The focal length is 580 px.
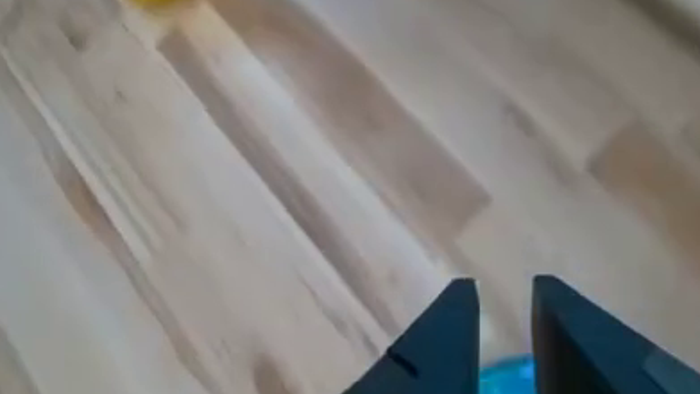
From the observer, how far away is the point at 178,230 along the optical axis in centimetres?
36.1

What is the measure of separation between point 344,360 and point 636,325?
146 millimetres

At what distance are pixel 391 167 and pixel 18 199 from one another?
0.825ft

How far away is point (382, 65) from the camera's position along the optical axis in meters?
0.334

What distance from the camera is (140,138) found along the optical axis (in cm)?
38.6

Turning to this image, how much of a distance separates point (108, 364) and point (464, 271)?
21.4cm

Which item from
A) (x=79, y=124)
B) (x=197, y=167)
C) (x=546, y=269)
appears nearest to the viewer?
(x=546, y=269)

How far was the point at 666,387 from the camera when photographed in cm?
5.9

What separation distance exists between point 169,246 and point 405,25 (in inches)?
7.38

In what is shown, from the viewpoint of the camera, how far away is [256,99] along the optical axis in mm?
361

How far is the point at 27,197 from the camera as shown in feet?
1.341

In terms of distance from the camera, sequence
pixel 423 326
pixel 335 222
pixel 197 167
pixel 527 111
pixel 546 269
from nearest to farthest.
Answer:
1. pixel 423 326
2. pixel 546 269
3. pixel 527 111
4. pixel 335 222
5. pixel 197 167

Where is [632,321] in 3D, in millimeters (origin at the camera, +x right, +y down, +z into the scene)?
(132, 58, 254)

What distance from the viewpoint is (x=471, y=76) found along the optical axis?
312 mm

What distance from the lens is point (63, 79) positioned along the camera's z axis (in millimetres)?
421

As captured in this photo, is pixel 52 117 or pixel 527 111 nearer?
pixel 527 111

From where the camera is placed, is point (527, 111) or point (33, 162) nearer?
point (527, 111)

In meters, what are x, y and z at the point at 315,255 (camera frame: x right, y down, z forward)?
(-0.017, 0.032, 0.324)

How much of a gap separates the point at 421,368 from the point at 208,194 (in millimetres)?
304

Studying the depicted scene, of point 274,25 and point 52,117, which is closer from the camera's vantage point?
point 274,25

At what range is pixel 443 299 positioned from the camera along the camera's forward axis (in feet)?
0.296

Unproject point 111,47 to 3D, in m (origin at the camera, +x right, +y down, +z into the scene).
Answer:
(-0.153, -0.098, 0.412)

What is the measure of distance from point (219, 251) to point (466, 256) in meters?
0.143
